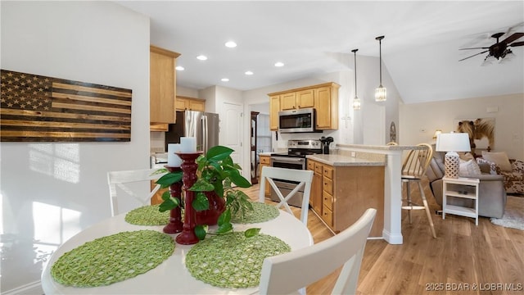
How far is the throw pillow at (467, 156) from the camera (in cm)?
507.4
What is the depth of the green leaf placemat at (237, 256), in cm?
72.0
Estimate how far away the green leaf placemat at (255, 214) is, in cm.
116.1
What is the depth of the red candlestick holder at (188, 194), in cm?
85.7
